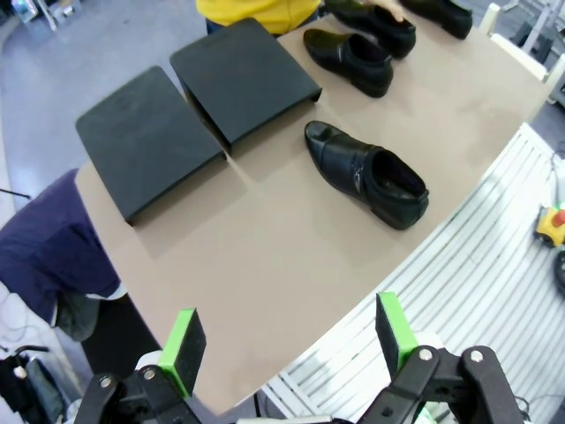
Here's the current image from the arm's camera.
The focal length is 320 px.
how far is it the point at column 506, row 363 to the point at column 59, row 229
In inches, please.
About 49.9 in
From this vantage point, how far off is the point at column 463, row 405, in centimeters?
About 8.5 cm
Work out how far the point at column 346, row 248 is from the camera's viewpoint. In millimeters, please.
About 542 mm
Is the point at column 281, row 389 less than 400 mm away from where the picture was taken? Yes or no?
No
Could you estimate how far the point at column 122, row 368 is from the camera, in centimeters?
About 91.7 cm
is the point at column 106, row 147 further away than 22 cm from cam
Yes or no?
Yes
